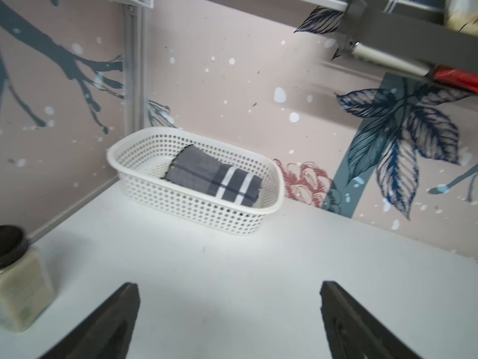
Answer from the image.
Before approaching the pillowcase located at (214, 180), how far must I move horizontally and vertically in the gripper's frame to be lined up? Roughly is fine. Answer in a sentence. Move 0.04 meters to the left and 0.12 meters down.
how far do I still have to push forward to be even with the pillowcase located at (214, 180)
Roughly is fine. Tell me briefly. Approximately 0.33 meters.
